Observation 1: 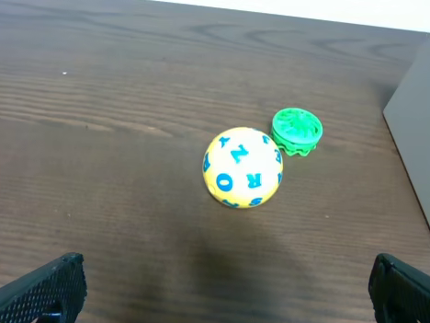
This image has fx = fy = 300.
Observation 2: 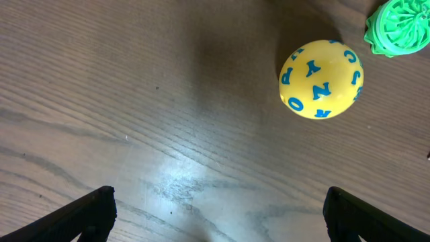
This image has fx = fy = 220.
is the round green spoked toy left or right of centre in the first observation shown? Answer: Right.
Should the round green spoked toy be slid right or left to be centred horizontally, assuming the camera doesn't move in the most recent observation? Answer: Left.
